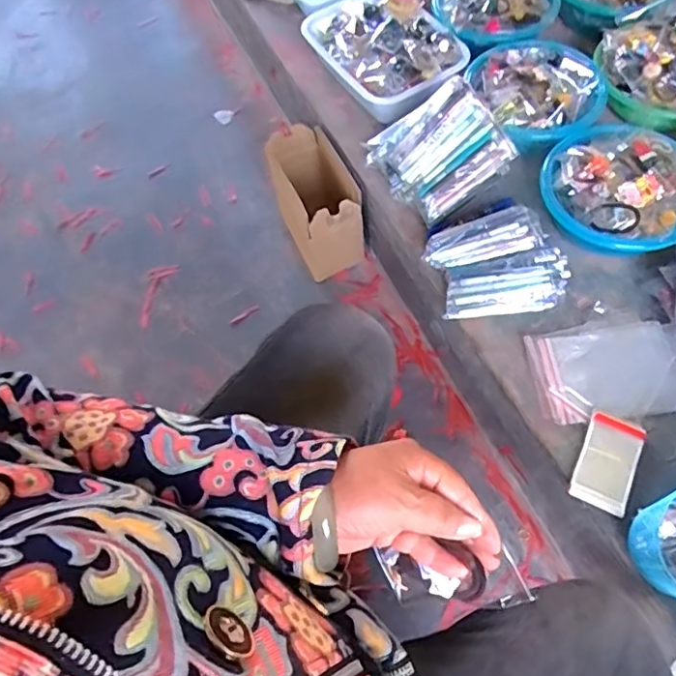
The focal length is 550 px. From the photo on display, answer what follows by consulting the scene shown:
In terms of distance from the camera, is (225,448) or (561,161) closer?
(225,448)

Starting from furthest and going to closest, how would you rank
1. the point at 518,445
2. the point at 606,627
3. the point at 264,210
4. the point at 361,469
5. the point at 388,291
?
the point at 264,210 > the point at 388,291 > the point at 518,445 > the point at 606,627 > the point at 361,469

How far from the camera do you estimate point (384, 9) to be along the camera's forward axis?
971mm

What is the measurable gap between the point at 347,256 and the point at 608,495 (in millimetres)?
593

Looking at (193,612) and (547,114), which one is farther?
(547,114)

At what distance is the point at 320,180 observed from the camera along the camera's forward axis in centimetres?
105.9

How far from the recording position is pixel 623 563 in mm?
633

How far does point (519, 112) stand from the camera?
0.84m

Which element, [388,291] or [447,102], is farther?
[388,291]

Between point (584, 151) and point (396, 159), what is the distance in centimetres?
27.8

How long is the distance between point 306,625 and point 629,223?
27.45 inches

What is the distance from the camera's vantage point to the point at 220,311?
1050mm

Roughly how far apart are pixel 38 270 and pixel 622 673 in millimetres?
1248

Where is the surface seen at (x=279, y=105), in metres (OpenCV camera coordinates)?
(-0.124, -0.497, 1.180)

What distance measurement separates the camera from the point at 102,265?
1176mm

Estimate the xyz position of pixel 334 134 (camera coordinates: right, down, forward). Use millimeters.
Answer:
(-7, -372, 1005)

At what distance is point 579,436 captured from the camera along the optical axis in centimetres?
69.7

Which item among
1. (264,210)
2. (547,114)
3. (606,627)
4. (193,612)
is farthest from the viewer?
(264,210)

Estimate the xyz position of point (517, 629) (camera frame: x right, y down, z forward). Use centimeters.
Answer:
(15.0, 24.3, 45.4)

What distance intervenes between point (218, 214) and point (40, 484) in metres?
0.99

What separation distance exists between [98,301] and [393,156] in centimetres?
69.6

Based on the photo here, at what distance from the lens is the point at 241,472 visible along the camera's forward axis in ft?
1.01

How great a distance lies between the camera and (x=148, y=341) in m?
1.10
